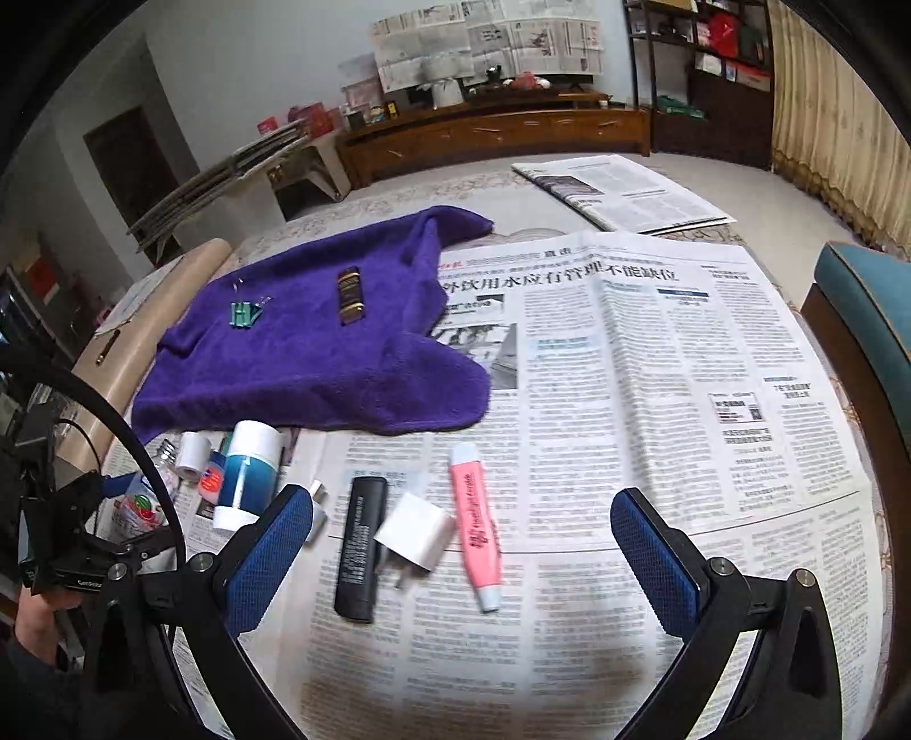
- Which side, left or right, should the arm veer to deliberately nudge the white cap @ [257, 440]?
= left
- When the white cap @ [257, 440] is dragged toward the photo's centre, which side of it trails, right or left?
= left
